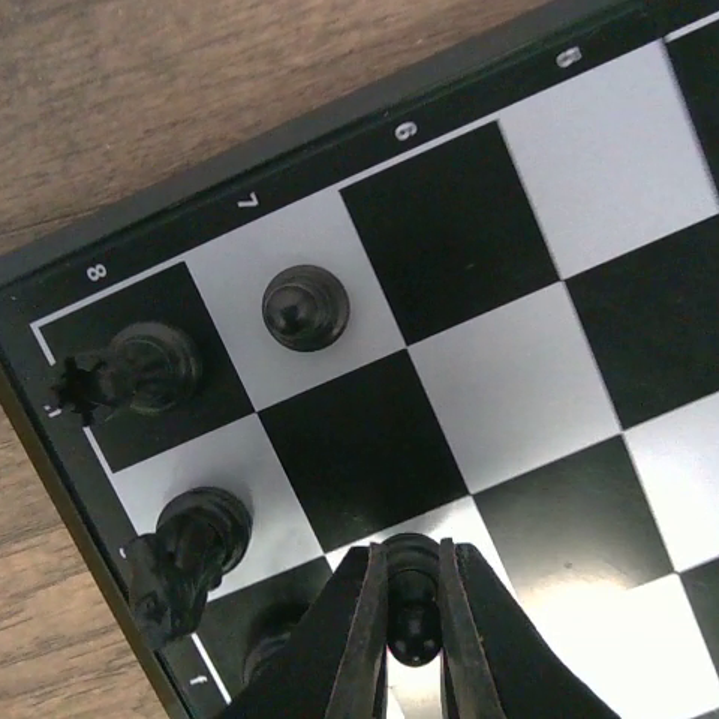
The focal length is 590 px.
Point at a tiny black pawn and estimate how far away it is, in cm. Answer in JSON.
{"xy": [306, 310], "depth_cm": 8.9}
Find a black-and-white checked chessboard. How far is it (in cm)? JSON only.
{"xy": [602, 373], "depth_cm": 11.1}
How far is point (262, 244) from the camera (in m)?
0.109
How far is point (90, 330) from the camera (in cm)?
11.1
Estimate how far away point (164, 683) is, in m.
0.122
